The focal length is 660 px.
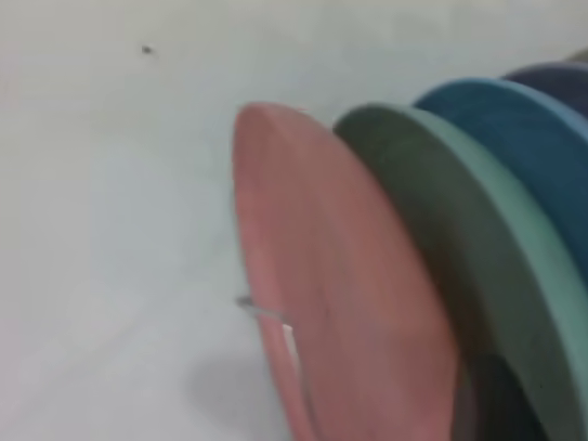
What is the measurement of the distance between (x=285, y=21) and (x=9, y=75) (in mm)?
162

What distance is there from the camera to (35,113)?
36.4cm

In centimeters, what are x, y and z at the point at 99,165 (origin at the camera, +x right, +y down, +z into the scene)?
(-10.7, -3.0, 36.5)

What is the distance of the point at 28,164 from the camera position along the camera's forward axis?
14.09 inches

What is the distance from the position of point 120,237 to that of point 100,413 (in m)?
0.093

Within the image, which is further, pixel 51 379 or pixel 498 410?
pixel 51 379

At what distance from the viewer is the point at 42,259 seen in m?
0.349

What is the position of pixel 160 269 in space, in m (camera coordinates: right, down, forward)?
(-0.073, 0.027, 0.361)

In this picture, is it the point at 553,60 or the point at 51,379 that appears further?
the point at 553,60

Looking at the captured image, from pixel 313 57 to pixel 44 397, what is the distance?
245 millimetres

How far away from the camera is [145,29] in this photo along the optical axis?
387mm

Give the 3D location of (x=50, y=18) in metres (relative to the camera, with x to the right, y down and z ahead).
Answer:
(-0.137, -0.113, 0.376)

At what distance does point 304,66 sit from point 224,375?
0.620ft

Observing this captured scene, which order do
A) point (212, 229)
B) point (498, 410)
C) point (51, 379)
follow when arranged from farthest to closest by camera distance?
point (212, 229)
point (51, 379)
point (498, 410)

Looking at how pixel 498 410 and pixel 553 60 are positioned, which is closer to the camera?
pixel 498 410

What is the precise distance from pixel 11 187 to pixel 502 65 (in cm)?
30.8

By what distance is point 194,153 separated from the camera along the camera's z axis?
37.8 centimetres

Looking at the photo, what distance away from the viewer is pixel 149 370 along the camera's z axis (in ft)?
1.144

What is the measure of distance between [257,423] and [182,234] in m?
0.111

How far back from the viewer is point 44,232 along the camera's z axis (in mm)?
352

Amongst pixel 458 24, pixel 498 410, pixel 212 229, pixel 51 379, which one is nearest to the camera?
pixel 498 410

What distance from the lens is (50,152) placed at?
0.361 m

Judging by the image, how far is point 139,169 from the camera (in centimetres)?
36.9
